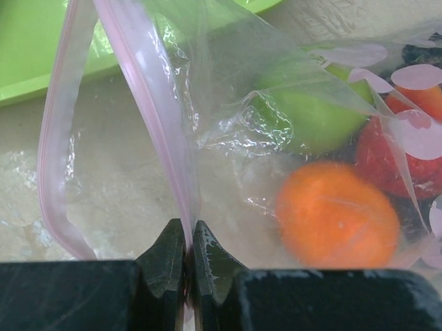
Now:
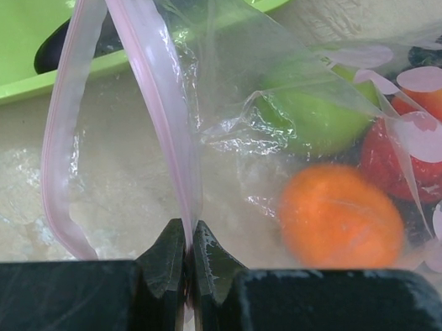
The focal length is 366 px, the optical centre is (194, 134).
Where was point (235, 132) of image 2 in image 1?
[232, 133]
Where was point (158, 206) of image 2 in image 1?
[155, 206]
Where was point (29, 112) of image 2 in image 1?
[26, 114]
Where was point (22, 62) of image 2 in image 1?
[18, 65]
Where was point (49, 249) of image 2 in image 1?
[47, 250]
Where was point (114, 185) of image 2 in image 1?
[112, 186]
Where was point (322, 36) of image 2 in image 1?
[316, 35]
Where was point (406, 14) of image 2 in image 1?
[399, 12]
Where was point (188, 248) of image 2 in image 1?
on the gripper
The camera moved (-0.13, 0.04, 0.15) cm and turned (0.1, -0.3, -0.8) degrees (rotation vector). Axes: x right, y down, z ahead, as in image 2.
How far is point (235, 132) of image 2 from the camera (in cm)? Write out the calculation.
Same point in image 1: (232, 133)
Lens distortion: small
Without the rotation = (232, 133) rotated by (-0.1, 0.3, 0.8) degrees = (234, 134)
Shift in y = 134 - 132 = 2 px, too small to triangulate
Depth by eye ~ 27.5 cm
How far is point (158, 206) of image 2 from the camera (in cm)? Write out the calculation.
Same point in image 1: (155, 206)
Lens distortion: small
Without the rotation = (155, 206) rotated by (-0.1, 0.3, 0.8) degrees = (156, 206)
Shift in x = 156 - 158 = -2 px, too small to triangulate
Depth by eye ~ 28.7 cm
